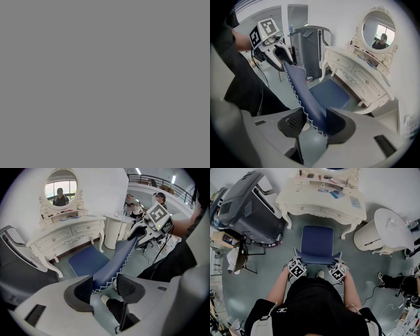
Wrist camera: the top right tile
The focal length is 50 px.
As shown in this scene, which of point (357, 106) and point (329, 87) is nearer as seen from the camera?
point (329, 87)

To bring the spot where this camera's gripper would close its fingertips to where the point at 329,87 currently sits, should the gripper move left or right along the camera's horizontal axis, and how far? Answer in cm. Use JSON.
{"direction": "right", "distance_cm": 18.1}

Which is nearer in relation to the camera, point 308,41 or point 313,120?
point 313,120

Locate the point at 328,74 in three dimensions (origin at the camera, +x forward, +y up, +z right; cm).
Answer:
(138.7, 25.0, 34.1)

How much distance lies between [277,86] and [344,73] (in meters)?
1.404

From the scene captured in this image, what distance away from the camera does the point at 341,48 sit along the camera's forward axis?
63.7 cm

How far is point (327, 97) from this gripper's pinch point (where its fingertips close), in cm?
46.5

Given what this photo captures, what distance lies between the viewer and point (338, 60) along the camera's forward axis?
0.545 m

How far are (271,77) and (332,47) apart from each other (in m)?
1.774

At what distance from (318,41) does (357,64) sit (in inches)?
26.49

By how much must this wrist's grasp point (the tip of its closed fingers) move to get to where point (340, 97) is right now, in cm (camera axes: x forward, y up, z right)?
(43.1, -10.7, 28.9)

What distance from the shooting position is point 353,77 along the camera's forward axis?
0.469m

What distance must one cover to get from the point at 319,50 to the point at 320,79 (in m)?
0.642

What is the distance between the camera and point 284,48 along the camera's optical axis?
0.163 metres

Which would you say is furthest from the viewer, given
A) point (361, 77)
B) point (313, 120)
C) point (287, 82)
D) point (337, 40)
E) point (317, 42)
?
point (287, 82)

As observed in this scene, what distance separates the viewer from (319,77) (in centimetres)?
126.1

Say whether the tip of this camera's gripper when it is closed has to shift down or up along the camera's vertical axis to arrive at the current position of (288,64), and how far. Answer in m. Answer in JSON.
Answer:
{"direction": "up", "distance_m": 0.133}

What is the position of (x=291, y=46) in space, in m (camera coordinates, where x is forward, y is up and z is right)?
(1.127, 1.050, -0.707)

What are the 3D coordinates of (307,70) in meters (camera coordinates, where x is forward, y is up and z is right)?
(0.963, 0.273, -0.183)

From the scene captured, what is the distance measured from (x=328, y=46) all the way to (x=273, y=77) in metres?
1.631

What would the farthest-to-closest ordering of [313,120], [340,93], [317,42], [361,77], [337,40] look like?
[337,40] > [317,42] > [340,93] > [361,77] > [313,120]

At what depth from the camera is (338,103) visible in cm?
48.8

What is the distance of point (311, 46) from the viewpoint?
0.685m

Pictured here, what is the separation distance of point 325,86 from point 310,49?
0.641m

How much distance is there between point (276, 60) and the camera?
135 millimetres

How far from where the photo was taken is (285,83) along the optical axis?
110.7 cm
